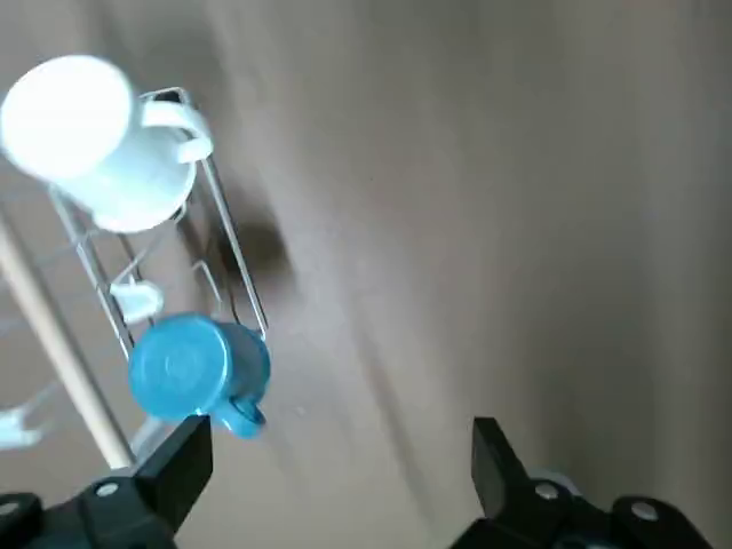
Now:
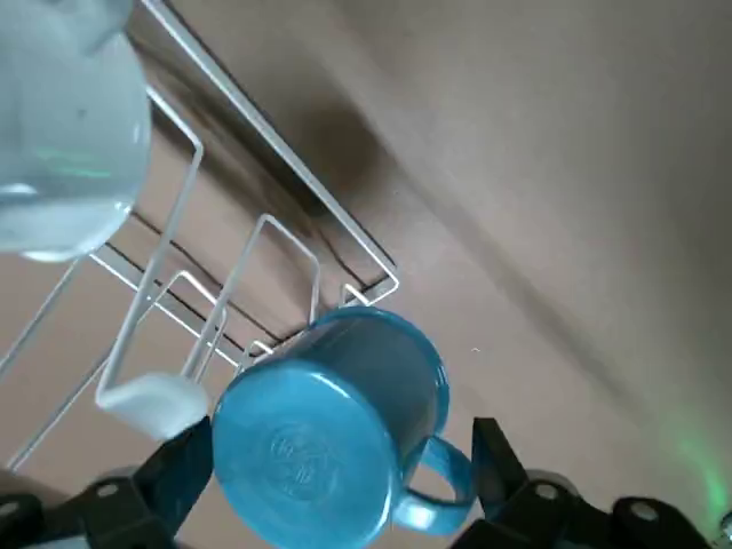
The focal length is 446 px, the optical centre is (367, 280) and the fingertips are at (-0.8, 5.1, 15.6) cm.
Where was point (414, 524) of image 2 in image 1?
[228, 424]
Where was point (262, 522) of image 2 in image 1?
[144, 392]
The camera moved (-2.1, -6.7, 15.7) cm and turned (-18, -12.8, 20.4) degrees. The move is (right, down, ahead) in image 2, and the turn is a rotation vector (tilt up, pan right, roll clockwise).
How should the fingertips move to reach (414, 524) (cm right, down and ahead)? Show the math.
Match in image 1: (228, 424)
Lens distortion: small
With the camera's turn undone = (228, 424) rotated by (18, 12.8, -20.4) degrees = (365, 298)
Parallax in y = 298 − 524 = -226 px
Pixels from centre = 298 − 280 = 18 px
Depth = (focal length × move down − pixels from centre × move ahead) ÷ parallax = (446 × (-6.7) − 18 × 15.7) ÷ (-226) = (-2988.2 − 282.6) ÷ (-226) = -3270.8 ÷ (-226) = 14.5 cm
Right of the camera = (x − centre x) × depth ÷ focal length = (414 − 367) × 14.5 ÷ 446 = 1.5 cm
Down from the camera = (y − centre y) × depth ÷ focal length = (524 − 280) × 14.5 ÷ 446 = 7.9 cm
Offset = (right, down, depth) − fingertips = (1.5, 7.9, 14.5) − (-0.8, 5.1, 15.6) = (2.3, 2.8, -1.1) cm
Between the fingers? no
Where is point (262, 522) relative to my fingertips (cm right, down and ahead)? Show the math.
Match in image 1: (144, 392)
Lens distortion: small
With the camera's turn undone = (144, 392) rotated by (18, 12.8, -20.4) degrees = (286, 295)
Parallax in y = 295 − 522 = -227 px
Pixels from centre = 295 − 280 = 15 px
Depth = (focal length × move down − pixels from centre × move ahead) ÷ parallax = (446 × (-6.7) − 15 × 15.7) ÷ (-227) = (-2988.2 − 235.5) ÷ (-227) = -3223.7 ÷ (-227) = 14.2 cm
Right of the camera = (x − centre x) × depth ÷ focal length = (262 − 367) × 14.2 ÷ 446 = -3.3 cm
Down from the camera = (y − centre y) × depth ÷ focal length = (522 − 280) × 14.2 ÷ 446 = 7.7 cm
Offset = (right, down, depth) − fingertips = (-3.3, 7.7, 14.2) − (-0.8, 5.1, 15.6) = (-2.5, 2.6, -1.4) cm
Between the fingers? no
